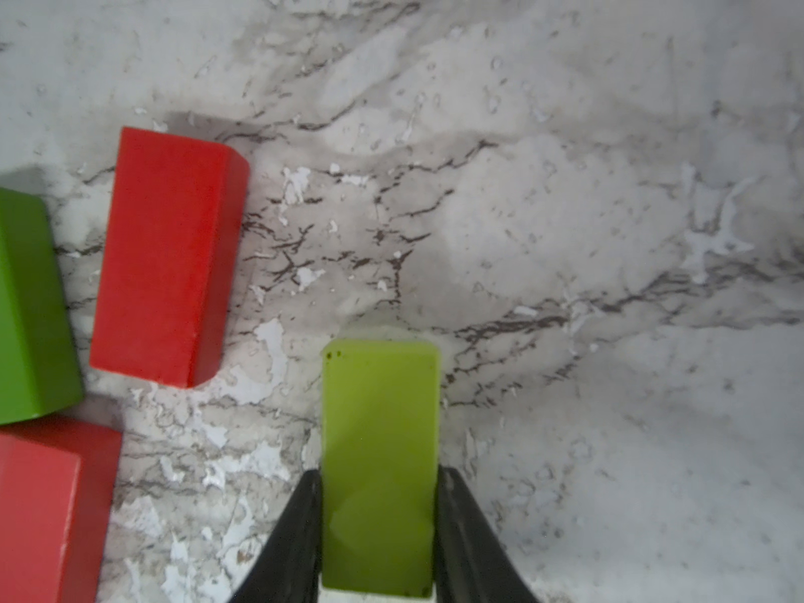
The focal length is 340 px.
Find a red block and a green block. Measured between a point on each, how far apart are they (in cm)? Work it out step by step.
Red block: at (180, 179), depth ~ 8.7 cm
Green block: at (381, 378), depth ~ 8.3 cm
Offset across the image ~ 7.0 cm
Depth offset = 8.7 - 8.3 = 0.4 cm
Distance = sqrt(offset across the image**2 + depth offset**2) = sqrt(7.0**2 + 0.4**2) = 7.0 cm
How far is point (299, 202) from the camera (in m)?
0.100
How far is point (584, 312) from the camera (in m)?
0.096
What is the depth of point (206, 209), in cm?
8.7
